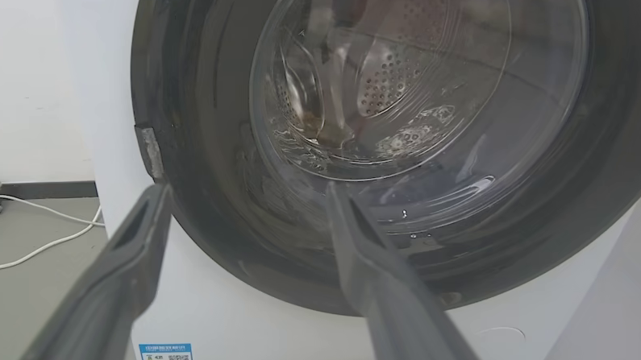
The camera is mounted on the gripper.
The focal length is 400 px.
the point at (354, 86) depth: 41.6 cm
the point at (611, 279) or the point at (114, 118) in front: the point at (114, 118)
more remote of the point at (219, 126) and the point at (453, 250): the point at (453, 250)
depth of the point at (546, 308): 59.8 cm
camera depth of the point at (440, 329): 6.5 cm
